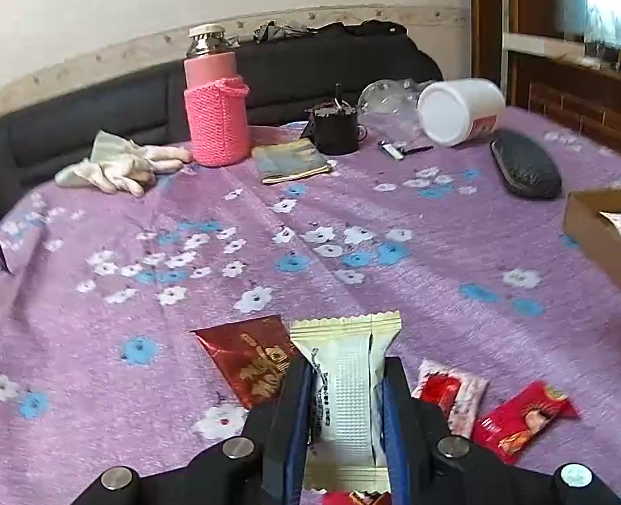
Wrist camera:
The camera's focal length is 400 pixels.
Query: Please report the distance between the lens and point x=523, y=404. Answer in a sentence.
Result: Point x=523, y=404 sits 163 mm from the camera.
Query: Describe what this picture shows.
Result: A black gripper holds a cream-colored snack packet above a purple flowered cloth, with red packets nearby and a pink bottle, gloves, a black mug and a white tub further back.
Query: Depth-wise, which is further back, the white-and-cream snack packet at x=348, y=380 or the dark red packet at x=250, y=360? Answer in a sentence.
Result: For the white-and-cream snack packet at x=348, y=380 versus the dark red packet at x=250, y=360, the deeper object is the dark red packet.
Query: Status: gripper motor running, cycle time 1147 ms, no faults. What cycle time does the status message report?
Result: The reported cycle time is 1147 ms.
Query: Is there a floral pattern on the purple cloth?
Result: Yes, it has flowers.
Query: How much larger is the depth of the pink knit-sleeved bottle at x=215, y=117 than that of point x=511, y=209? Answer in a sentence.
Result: The depth gap between point x=511, y=209 and the farther pink knit-sleeved bottle at x=215, y=117 is 136 mm.
